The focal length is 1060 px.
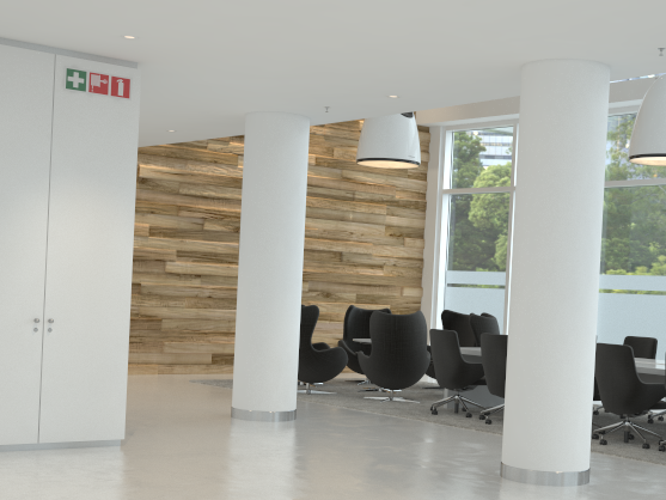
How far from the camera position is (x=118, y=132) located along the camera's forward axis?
862 centimetres

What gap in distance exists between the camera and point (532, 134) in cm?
780

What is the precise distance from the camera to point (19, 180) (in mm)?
8166

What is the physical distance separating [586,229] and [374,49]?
202cm

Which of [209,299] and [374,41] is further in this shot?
[209,299]

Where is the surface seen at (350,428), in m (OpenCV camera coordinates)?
(0.18, 1.75, 10.31)

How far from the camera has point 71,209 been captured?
8385 millimetres

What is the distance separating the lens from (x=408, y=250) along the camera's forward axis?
18.3 meters

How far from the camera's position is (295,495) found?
6.81 m

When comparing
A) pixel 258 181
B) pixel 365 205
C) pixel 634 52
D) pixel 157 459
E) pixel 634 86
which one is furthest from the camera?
pixel 365 205

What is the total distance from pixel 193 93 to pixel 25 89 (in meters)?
2.09

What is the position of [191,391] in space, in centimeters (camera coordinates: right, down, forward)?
(-176, 177, 1326)

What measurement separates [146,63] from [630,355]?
16.5 feet

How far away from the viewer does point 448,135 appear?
1847 cm

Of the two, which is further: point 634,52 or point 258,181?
point 258,181

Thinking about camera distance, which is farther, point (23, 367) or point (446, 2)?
point (23, 367)

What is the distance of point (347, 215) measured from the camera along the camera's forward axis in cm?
1757

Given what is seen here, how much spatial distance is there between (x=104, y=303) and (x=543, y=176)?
3582mm

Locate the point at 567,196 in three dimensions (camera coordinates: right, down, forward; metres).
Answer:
(1.70, -0.38, 7.65)

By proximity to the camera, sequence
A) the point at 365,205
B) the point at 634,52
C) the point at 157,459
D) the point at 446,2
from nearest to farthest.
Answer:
1. the point at 446,2
2. the point at 634,52
3. the point at 157,459
4. the point at 365,205

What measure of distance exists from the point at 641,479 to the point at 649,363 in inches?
134

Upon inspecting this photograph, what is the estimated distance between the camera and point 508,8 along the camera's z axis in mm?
6494

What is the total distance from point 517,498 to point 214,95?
4.89 meters
